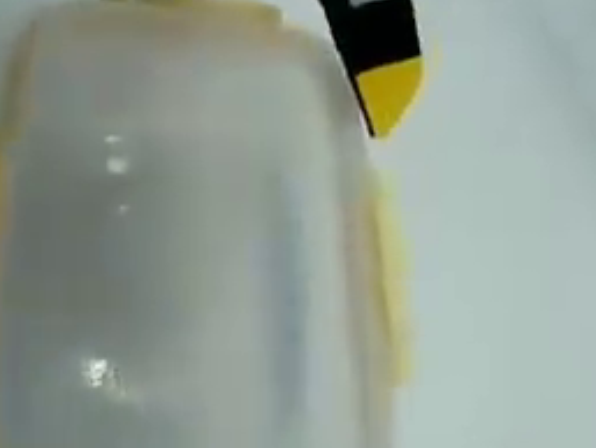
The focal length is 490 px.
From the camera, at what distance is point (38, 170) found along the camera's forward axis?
0.587 ft

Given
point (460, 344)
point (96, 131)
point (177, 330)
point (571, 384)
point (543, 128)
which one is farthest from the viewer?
point (543, 128)

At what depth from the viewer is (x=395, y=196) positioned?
0.796 feet

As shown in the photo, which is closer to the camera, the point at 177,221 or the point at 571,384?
the point at 177,221

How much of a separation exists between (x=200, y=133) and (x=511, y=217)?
184 mm

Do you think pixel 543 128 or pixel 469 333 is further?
pixel 543 128

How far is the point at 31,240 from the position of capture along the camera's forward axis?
0.17 m

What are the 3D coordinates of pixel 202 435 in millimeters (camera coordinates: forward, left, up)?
(163, 32, -76)

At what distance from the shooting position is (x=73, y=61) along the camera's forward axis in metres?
0.21

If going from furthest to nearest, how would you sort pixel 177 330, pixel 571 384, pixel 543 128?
pixel 543 128, pixel 571 384, pixel 177 330

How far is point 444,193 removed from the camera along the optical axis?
0.26 meters

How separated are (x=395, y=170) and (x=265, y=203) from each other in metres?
0.08

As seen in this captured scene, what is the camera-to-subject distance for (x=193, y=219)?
0.20 meters

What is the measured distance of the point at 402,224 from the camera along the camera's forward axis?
0.24 metres

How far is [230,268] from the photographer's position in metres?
0.19

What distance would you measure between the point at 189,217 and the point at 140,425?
84mm

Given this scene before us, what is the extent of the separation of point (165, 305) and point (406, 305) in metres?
0.11

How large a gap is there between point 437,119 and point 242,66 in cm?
11.8

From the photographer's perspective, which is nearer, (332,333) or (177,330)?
(177,330)

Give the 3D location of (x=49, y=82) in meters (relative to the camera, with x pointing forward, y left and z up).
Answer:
(0.198, 0.108, 0.068)

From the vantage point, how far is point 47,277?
6.44 inches

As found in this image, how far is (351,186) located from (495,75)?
186mm

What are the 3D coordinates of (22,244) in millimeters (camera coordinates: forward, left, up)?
(164, 103, -6)
